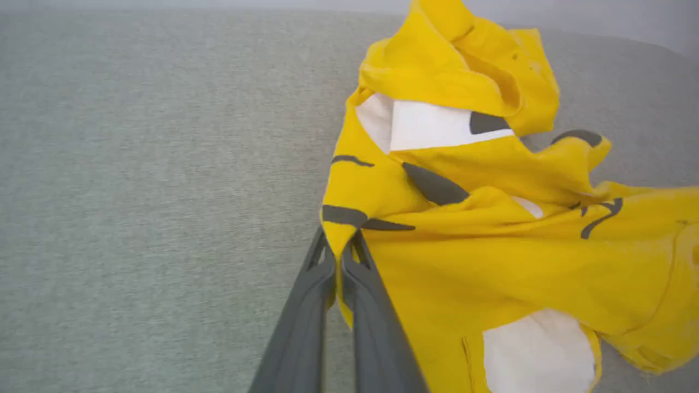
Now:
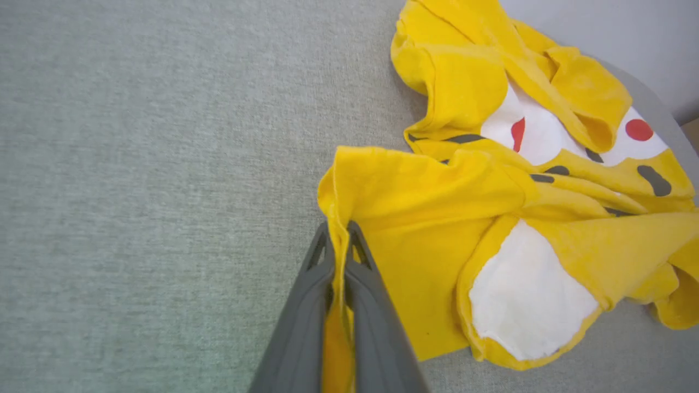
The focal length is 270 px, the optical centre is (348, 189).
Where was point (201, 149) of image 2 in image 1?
[203, 368]
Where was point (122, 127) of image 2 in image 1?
[125, 363]
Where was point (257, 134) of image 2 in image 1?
[255, 330]
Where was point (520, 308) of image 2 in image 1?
out of view
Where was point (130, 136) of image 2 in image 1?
[135, 371]
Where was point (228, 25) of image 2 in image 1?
[205, 193]
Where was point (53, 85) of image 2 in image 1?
[54, 329]
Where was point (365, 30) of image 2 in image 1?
hidden
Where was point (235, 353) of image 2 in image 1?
out of view
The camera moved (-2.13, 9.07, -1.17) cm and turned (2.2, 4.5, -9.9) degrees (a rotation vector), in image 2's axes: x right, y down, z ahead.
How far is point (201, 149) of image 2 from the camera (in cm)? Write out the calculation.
In image 1: (203, 368)
Lens distortion: small
With the camera's turn undone = (203, 368) rotated by (-2.2, -4.5, 9.9) degrees = (138, 361)
Disparity in y = 361 − 149 = 212 px
Pixels from centre = 361 − 189 = 172 px
Depth = (focal length × move down − pixels from centre × move ahead) ÷ disparity = (270 × 9.07 − 172 × (-1.17)) ÷ 212 = (2448.9 − (-201.24)) ÷ 212 = 2650.14 ÷ 212 = 12.5 cm
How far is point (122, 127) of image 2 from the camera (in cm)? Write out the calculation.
In image 1: (125, 363)
Lens distortion: too large to triangulate
Depth by eye ≈ 11.5 cm
